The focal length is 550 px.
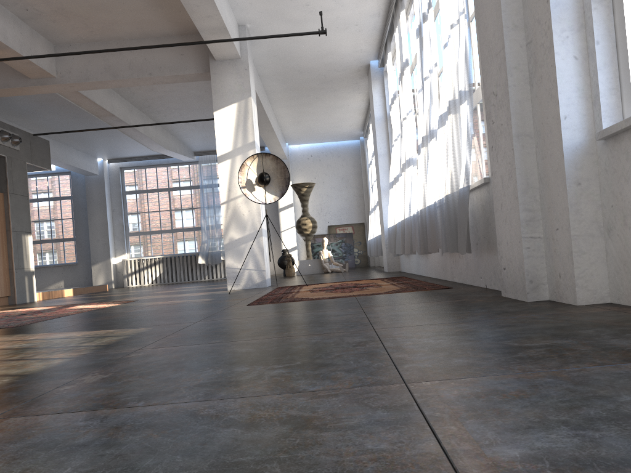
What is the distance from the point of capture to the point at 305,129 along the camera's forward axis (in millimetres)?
15047

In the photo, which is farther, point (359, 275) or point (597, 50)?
point (359, 275)

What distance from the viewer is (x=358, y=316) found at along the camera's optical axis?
316 cm

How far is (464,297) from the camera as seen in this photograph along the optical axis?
381cm

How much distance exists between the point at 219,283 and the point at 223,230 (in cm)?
425

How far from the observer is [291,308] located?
4.05 meters

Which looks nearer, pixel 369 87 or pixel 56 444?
pixel 56 444

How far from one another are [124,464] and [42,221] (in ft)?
60.0

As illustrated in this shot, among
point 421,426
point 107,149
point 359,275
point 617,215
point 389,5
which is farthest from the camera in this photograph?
point 107,149

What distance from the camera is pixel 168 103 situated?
1176 cm

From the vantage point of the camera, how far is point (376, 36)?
9085 millimetres

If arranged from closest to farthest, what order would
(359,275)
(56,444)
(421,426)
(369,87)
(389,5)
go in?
(421,426) < (56,444) < (389,5) < (359,275) < (369,87)

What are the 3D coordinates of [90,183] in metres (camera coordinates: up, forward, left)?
(2.00, 16.70, 7.59)

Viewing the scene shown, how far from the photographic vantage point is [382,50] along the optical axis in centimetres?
935

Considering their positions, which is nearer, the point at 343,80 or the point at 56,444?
the point at 56,444

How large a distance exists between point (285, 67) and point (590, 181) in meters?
8.27

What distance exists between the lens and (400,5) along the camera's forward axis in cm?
746

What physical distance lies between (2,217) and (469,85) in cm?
911

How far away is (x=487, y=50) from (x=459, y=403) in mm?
2909

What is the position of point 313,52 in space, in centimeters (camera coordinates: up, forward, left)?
(343, 955, 45)

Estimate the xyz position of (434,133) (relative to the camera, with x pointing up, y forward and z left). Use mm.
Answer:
(1172, 5584, -981)

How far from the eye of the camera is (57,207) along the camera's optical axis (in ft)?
55.8

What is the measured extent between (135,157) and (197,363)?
16154mm
